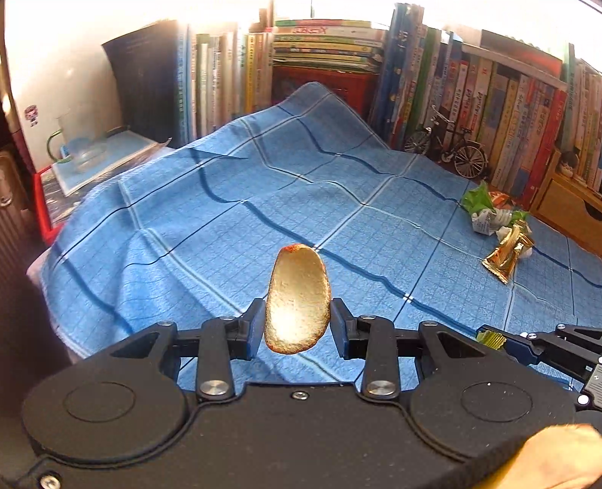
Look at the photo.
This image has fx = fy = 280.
By my estimate, the surface at (209, 331) is 9 cm from the camera.
By my estimate, the surface at (444, 128) is 45 cm from the camera.
By my estimate, the surface at (443, 226) is 33 cm from the camera.
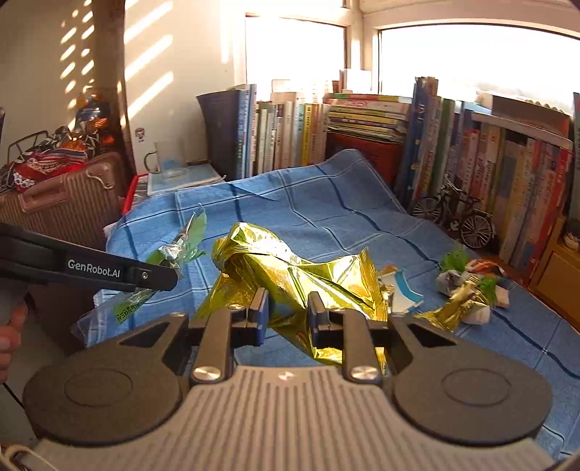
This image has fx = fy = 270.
By my estimate, the surface at (138, 152) is 66 cm from the camera.
By my estimate, the surface at (281, 322) is 15 cm from the camera.
By my estimate, the surface at (435, 40) is 55 cm from the camera.
